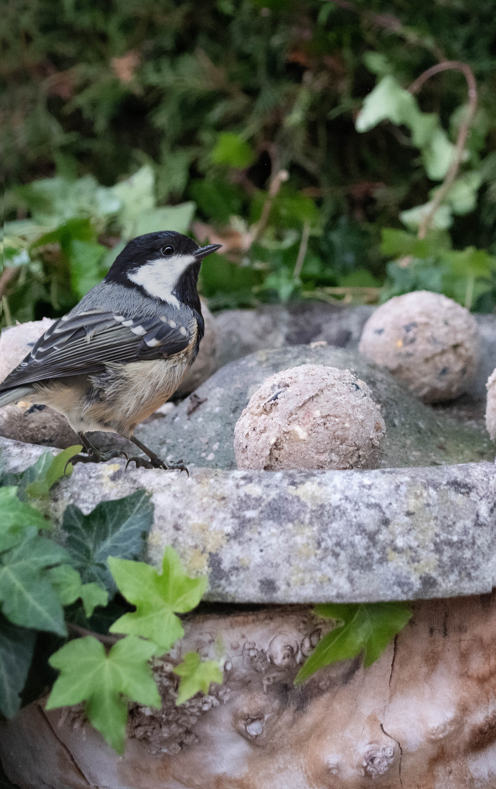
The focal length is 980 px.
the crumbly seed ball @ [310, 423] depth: 15.0 inches
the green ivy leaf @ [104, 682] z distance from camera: 12.8 inches
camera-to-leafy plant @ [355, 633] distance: 14.0 inches
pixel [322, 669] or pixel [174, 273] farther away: pixel [174, 273]
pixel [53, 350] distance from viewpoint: 15.7 inches
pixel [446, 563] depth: 13.3 inches
